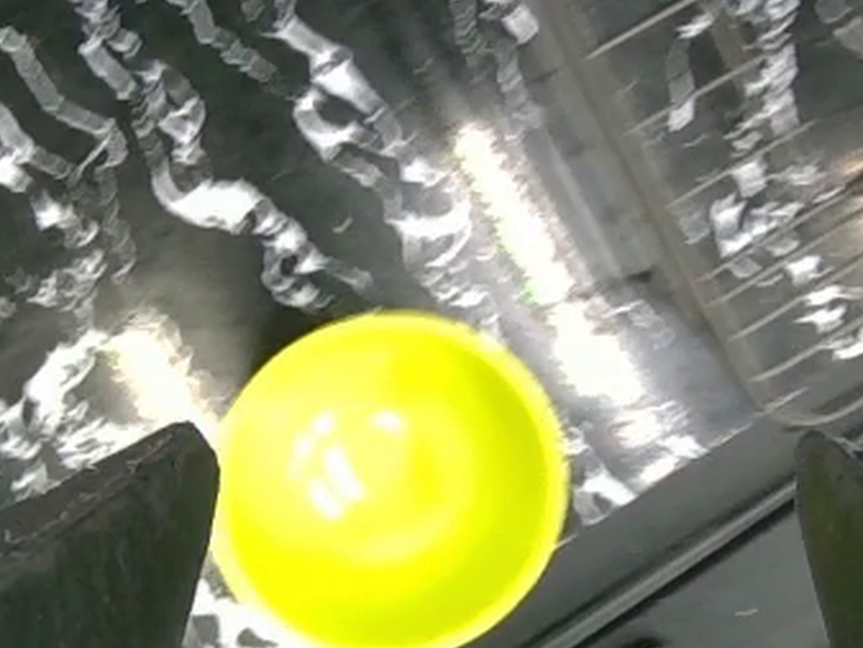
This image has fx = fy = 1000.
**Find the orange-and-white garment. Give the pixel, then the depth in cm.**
The camera can't see the orange-and-white garment from here.

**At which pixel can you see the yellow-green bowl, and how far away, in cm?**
382,487, 34.7 cm

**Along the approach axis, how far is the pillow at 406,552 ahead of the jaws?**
I'd need a view that shows the pillow, and this one doesn't.

